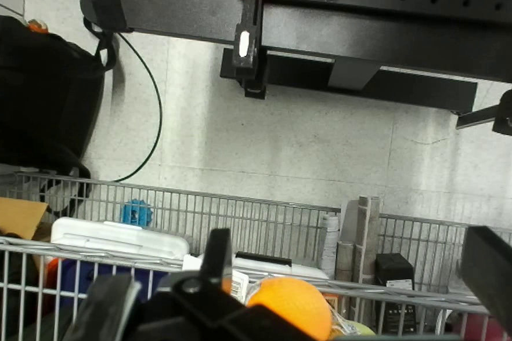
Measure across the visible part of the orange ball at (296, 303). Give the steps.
True span ≈ 7.2 cm
Opposite edges: (259, 285), (331, 321)
Span in the image = √((331 − 259)² + (321 − 285)²) = 80 px
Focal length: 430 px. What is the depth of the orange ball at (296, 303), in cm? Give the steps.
Depth = focal length × true span / span in the image = 430 × 7.2 / 80 = 38.7 cm
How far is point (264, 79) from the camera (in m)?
0.426
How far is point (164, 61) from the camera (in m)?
1.145
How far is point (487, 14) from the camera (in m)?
0.340
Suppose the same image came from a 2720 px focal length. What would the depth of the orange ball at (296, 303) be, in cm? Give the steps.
Depth = focal length × true span / span in the image = 2720 × 7.2 / 80 = 244.8 cm
